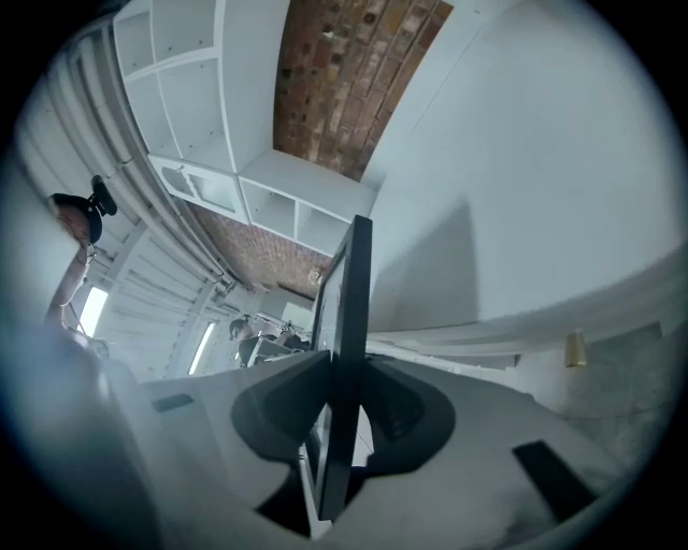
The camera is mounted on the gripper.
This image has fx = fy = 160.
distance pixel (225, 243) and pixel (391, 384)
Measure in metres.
about 2.542m
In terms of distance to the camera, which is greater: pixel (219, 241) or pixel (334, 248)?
pixel (219, 241)
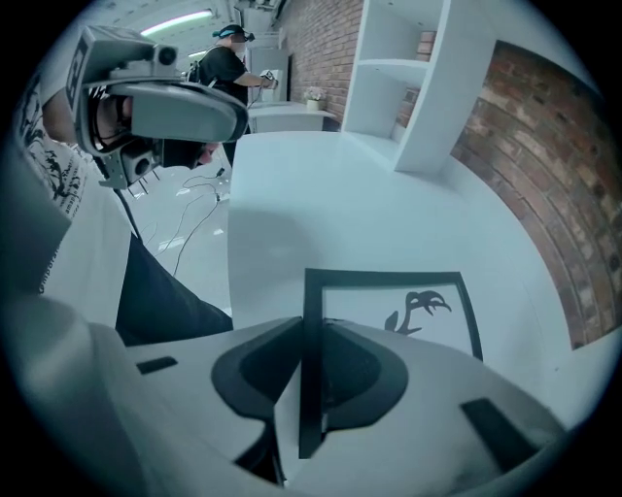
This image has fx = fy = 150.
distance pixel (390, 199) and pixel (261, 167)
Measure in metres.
about 0.247m
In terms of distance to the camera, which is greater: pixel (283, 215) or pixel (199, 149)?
pixel (283, 215)
